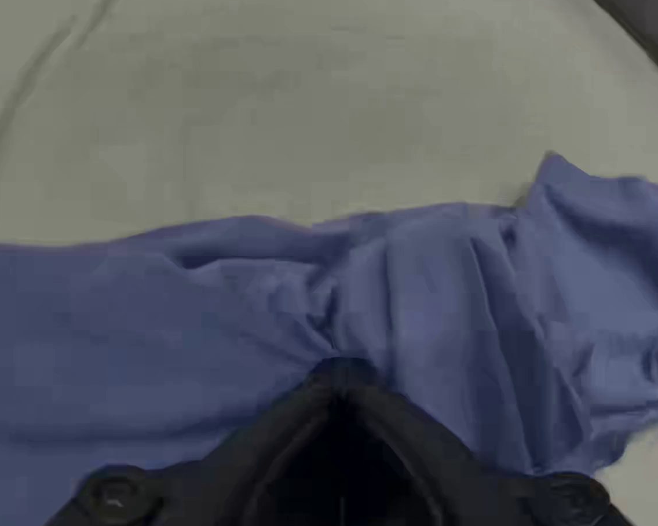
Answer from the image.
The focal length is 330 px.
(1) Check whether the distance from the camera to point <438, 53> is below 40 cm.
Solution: Yes
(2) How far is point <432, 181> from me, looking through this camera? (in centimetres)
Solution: Approximately 16.9 cm.
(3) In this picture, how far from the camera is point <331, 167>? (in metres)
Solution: The camera is 0.164 m from point <331, 167>.
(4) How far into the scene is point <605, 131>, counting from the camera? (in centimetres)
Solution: Looks like 21.5 cm.
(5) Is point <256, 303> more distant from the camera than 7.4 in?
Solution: No
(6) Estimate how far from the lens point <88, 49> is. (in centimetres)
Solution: The camera is 17.5 cm from point <88, 49>.
